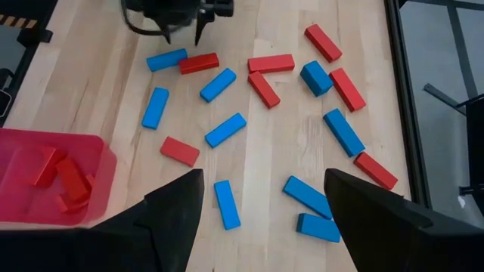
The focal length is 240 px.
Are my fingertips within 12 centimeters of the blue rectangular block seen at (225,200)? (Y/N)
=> N
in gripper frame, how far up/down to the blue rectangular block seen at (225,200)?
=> down by 17.6 centimeters
